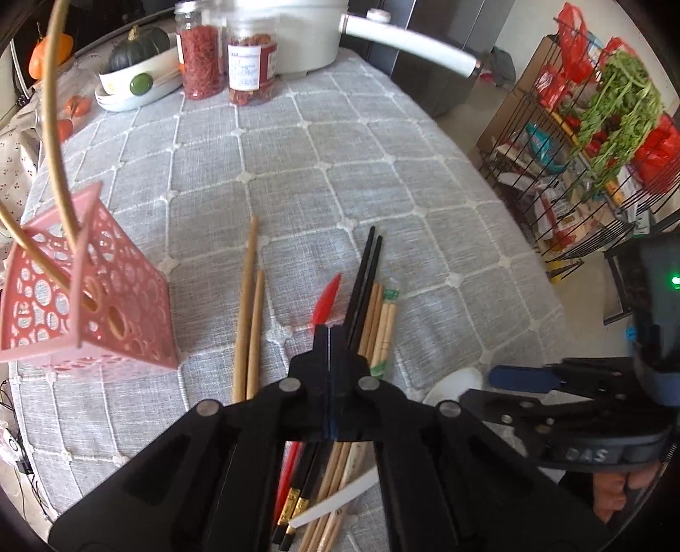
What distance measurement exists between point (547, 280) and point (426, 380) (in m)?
0.193

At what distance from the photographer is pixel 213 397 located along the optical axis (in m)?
0.138

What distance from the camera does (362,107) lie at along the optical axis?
288 millimetres

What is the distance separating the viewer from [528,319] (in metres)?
0.187

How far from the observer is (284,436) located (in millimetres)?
68

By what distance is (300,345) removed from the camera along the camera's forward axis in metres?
0.161

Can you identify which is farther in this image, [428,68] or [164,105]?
[428,68]

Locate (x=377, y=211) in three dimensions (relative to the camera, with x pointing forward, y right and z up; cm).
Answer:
(21.7, 4.2, 4.8)

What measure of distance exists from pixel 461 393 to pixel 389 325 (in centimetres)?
6.8

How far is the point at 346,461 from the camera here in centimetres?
12.8

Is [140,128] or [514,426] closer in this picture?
[514,426]

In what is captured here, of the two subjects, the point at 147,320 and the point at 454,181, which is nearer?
the point at 147,320

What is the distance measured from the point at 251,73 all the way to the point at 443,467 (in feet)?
1.112

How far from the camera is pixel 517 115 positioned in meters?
0.357

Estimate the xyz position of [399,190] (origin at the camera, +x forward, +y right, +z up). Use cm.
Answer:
(23.2, 6.6, 7.2)

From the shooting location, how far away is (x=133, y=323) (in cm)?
10.0

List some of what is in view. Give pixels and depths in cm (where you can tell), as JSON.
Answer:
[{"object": "red spoon", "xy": [326, 302], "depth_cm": 17.0}, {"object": "wooden chopsticks", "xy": [249, 323], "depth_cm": 15.8}, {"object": "pink utensil holder", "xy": [85, 297]}, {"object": "black chopsticks", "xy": [361, 289], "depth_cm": 18.1}]

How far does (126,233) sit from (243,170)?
0.120 metres
